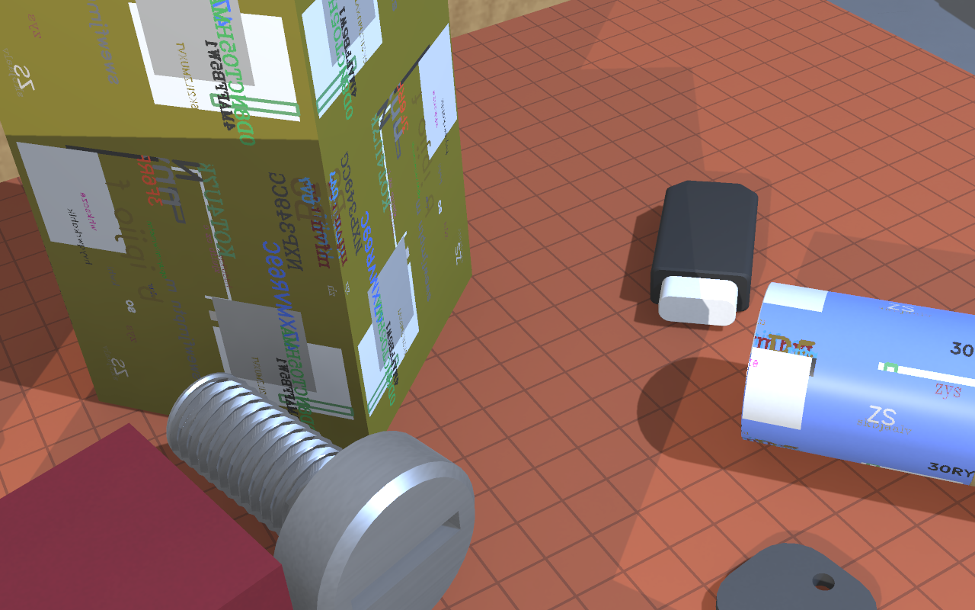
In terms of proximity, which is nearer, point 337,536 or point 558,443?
point 337,536

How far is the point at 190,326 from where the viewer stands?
0.845ft

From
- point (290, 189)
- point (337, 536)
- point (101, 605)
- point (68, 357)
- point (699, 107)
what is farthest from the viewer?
point (699, 107)

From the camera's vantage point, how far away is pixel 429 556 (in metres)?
0.223

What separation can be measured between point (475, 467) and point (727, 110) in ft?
0.519

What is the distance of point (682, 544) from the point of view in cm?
24.2

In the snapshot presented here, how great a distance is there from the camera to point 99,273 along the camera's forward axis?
25.6cm

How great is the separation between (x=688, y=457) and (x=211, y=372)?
0.335 ft

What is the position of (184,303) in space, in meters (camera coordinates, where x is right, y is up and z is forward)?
(-0.062, 0.000, 0.254)

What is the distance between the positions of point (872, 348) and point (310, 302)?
10.8cm

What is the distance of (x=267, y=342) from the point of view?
25.3 centimetres

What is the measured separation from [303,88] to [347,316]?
0.163 feet

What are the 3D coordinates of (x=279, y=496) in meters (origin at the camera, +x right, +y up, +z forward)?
(-0.037, -0.034, 0.225)

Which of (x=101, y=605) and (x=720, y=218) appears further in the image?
(x=720, y=218)

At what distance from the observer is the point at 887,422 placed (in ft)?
0.770

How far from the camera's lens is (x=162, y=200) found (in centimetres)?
23.7

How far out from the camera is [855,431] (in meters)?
0.238
